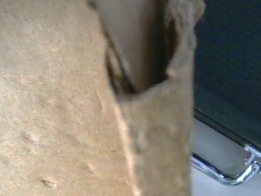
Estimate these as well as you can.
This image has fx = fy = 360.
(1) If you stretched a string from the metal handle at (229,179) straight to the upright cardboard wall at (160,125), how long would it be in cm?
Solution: Best guess: 28.9cm.
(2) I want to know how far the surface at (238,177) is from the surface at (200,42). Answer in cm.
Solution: Approximately 12.7cm.
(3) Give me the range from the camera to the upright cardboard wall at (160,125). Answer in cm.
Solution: I'd say 4.7cm.
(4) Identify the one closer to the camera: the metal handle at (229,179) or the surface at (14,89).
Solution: Closer: the surface at (14,89)
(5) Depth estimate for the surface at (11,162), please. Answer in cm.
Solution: I'd say 9.6cm.
